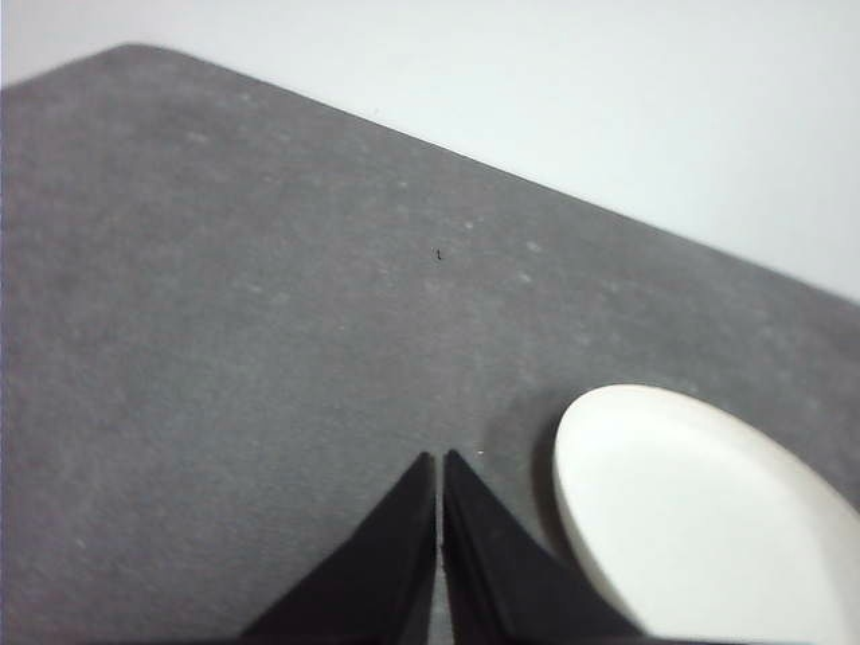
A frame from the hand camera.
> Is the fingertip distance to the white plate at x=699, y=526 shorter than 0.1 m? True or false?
False.
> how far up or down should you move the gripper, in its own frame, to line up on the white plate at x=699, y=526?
Down 0.140 m.
